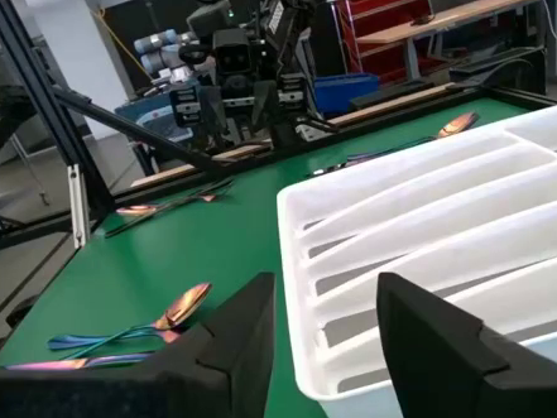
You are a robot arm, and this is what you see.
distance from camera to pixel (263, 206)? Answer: Depth: 0.576 m.
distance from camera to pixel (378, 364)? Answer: Depth: 0.268 m.
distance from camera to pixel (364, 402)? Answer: Depth: 0.209 m.
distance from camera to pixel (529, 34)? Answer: Depth: 3.386 m.
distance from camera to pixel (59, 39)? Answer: Depth: 4.246 m.
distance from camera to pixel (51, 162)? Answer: Depth: 5.115 m.
